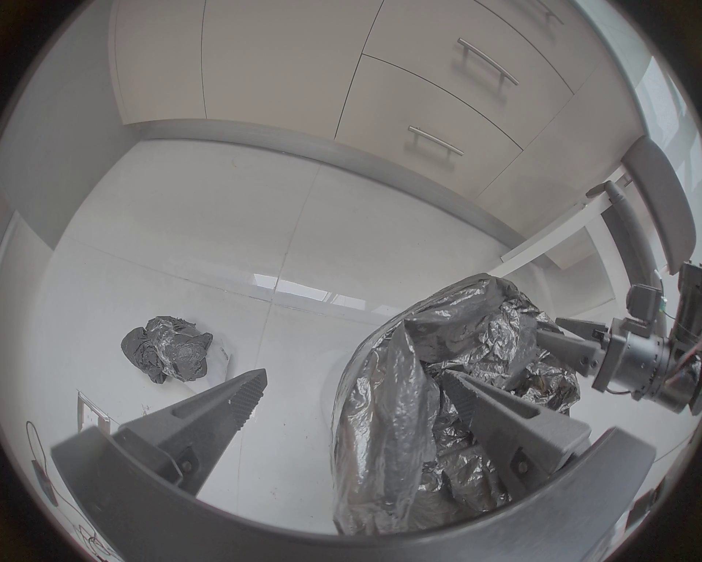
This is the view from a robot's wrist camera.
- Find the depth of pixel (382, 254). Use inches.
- Pixel (382, 254) sits about 17.8 inches away.
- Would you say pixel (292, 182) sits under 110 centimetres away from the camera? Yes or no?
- Yes
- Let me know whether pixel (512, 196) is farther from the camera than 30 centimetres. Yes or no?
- Yes
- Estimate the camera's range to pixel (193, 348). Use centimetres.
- The depth is 19.9 centimetres.
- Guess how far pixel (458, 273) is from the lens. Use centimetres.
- Around 51.8 centimetres.
